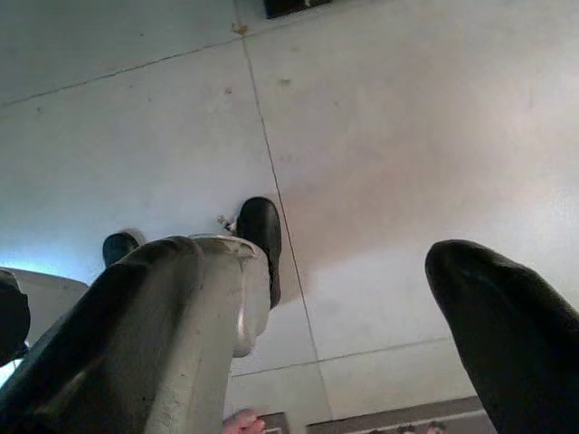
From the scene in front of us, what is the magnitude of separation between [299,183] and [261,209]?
0.297ft

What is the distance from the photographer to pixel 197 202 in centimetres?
65.7

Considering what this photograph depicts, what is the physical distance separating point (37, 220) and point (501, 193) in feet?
2.806

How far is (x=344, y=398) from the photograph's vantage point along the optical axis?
2.267 ft

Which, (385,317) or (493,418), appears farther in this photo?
(385,317)

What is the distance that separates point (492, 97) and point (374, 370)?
520 millimetres

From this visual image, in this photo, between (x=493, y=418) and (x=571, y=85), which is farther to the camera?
(x=571, y=85)

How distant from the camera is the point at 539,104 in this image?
0.605m

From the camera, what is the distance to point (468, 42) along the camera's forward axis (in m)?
0.601

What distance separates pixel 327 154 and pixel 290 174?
0.243 feet

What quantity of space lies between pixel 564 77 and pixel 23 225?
997 millimetres

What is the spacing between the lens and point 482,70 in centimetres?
60.6

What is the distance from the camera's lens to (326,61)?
624 millimetres

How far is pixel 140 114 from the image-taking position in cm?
65.3

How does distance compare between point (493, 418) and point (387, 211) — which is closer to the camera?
point (493, 418)

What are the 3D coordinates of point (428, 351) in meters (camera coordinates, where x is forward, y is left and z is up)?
(0.652, -0.249, -0.246)

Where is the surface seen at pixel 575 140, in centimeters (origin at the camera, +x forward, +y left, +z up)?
(60.3, -47.5, 12.0)

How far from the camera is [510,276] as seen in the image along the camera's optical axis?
73mm

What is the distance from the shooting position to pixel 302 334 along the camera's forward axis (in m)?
0.684

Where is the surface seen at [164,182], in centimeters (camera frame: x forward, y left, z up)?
(66.1, 22.4, 5.6)

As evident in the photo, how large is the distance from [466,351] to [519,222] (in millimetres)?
657
